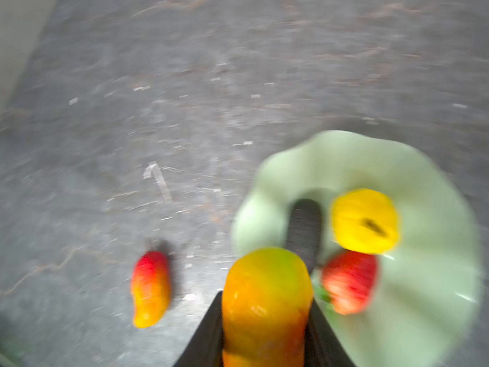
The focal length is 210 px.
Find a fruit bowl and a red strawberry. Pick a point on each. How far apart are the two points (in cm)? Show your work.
Fruit bowl: at (414, 321), depth ≈ 20.2 cm
Red strawberry: at (348, 274), depth ≈ 21.6 cm
Offset in the image plane ≈ 7.0 cm
Depth offset = 21.6 - 20.2 = 1.4 cm
Distance = √(offset in the image plane² + depth offset²) = √(7.0² + 1.4²) = 7.1 cm
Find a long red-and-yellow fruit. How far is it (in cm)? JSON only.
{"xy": [151, 280], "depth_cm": 25.6}
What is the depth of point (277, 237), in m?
0.248
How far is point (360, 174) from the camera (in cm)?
24.2
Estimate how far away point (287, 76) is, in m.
0.306
